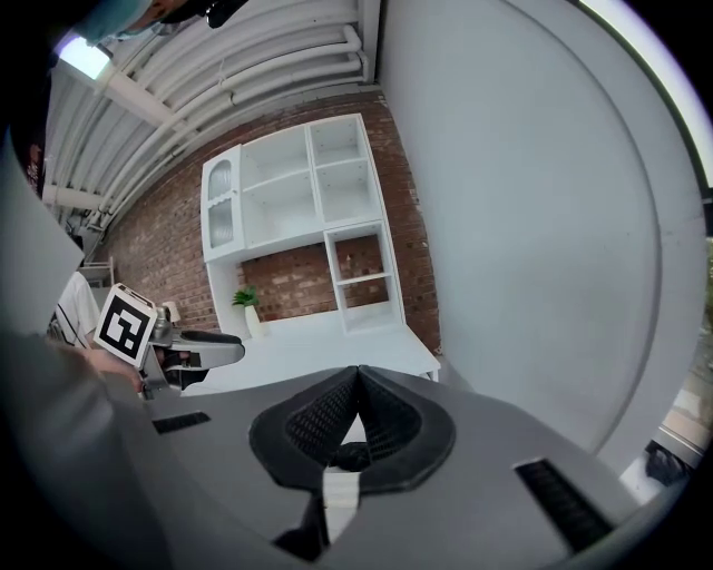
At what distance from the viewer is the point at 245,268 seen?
1.070 m

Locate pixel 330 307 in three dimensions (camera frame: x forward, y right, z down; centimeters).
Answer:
(108.3, -17.5, 16.5)

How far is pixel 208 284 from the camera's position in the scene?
3.542ft

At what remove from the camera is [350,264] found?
1062mm

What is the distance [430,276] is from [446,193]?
542 millimetres

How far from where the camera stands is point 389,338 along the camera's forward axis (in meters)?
0.661

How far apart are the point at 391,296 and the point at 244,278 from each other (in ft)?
3.323

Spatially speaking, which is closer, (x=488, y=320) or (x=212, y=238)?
(x=488, y=320)

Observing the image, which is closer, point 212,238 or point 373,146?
point 212,238

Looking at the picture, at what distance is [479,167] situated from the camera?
44.7 cm

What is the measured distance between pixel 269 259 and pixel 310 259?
29.6cm

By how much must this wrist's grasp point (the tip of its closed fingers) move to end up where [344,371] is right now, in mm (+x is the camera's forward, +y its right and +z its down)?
(-10, -1, 2)

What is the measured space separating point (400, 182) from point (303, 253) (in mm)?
814

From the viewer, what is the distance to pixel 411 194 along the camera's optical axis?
3.407 ft

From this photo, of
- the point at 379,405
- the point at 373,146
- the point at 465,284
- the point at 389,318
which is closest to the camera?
the point at 379,405

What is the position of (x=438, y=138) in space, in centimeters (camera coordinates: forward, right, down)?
(60.5, 38.4, -68.2)

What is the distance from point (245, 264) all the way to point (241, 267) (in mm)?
45

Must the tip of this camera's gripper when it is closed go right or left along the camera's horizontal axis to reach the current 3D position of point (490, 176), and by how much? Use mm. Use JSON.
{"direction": "right", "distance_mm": 449}

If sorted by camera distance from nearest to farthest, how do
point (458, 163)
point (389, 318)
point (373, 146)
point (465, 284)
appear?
1. point (458, 163)
2. point (465, 284)
3. point (389, 318)
4. point (373, 146)

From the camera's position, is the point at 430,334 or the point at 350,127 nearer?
the point at 350,127

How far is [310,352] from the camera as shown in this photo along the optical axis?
665 millimetres

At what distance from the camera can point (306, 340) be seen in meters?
0.799

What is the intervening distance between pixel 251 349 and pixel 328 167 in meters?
1.012

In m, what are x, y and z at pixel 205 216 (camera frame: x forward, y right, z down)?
(0.724, -0.857, -0.374)

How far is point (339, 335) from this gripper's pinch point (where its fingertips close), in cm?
71.3

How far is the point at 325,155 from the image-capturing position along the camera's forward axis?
0.956 metres

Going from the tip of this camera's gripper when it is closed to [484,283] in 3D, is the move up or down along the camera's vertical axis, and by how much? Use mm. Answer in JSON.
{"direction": "up", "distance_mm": 50}
